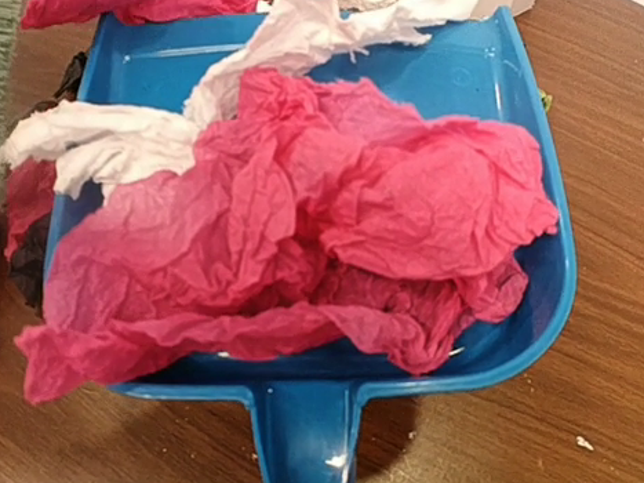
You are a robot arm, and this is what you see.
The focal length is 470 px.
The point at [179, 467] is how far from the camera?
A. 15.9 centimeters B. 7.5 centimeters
A.
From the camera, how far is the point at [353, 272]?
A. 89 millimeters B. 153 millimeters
A.
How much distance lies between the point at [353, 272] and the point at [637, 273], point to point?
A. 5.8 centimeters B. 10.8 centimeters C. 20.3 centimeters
C.
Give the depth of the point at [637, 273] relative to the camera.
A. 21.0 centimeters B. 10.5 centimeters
A.
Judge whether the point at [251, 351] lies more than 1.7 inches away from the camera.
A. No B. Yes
B.
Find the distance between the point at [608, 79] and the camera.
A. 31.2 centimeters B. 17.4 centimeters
A.
